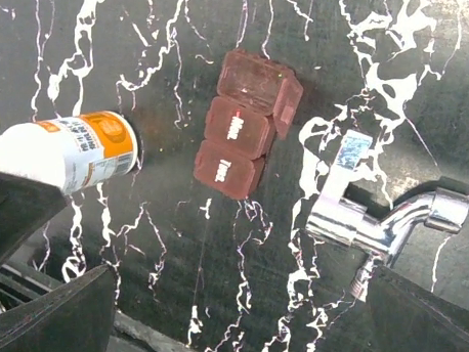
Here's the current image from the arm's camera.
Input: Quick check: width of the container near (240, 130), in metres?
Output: 0.027
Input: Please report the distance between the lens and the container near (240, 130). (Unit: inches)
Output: 10.5
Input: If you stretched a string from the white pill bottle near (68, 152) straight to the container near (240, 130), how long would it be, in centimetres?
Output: 10.8
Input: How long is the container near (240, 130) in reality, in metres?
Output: 0.044
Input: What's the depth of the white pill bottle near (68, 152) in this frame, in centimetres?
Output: 27.5
